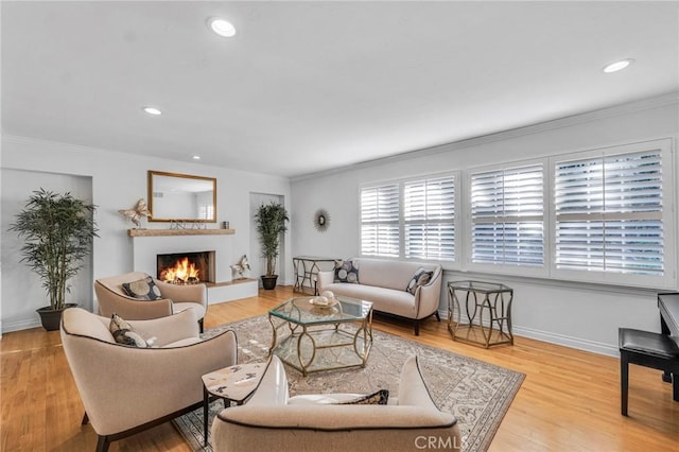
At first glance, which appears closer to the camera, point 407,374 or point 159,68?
point 407,374

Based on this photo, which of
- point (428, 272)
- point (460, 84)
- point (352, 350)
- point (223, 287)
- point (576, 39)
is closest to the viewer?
point (576, 39)

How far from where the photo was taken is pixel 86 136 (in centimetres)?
372

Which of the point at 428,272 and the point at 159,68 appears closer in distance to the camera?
the point at 159,68

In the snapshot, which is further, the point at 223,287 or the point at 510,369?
the point at 223,287

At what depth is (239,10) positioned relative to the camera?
62.7 inches

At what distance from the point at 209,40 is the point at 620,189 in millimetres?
3953

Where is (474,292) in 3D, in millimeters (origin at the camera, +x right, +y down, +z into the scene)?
(1667, 817, 3580)

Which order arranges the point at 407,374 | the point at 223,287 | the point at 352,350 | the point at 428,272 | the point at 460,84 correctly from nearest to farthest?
the point at 407,374 < the point at 460,84 < the point at 352,350 < the point at 428,272 < the point at 223,287

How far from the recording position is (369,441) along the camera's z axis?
81cm

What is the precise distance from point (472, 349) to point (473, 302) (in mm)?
915

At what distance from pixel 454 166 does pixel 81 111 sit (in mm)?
4486

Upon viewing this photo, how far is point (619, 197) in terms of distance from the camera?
9.76 ft

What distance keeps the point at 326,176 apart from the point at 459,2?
4708 millimetres

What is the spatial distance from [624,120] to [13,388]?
620 cm

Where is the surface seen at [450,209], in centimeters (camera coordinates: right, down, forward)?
(163, -24, 426)

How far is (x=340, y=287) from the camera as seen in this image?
461cm

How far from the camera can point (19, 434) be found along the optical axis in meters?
1.92

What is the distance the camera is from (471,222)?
4.04 m

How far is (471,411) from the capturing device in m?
2.14

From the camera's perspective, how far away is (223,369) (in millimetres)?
1907

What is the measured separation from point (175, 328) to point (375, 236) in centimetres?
354

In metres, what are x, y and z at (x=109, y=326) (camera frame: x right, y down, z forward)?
(-1.58, 0.69, 2.00)
